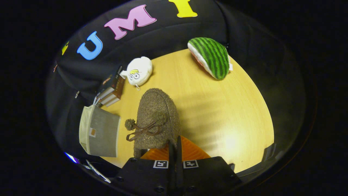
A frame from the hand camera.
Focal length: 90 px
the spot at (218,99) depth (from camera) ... 280mm
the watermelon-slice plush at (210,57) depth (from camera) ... 266mm
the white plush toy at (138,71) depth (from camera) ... 395mm
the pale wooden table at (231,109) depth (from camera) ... 247mm
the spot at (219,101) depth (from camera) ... 275mm
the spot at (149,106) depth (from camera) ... 140mm
